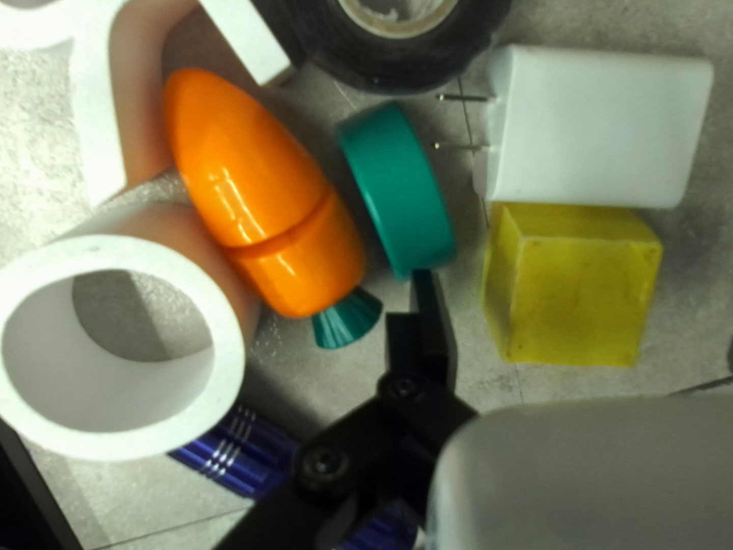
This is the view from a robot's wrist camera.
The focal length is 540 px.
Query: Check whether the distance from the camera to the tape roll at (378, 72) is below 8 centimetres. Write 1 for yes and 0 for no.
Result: 0
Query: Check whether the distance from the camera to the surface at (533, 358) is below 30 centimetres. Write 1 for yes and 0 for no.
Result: 1
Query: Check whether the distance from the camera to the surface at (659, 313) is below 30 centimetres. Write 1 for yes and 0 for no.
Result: 1
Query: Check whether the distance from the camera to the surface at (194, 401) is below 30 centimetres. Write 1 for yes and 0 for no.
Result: 1
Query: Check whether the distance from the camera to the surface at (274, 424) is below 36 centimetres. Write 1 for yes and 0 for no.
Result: 1
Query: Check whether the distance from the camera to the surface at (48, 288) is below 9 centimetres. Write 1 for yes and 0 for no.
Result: 0
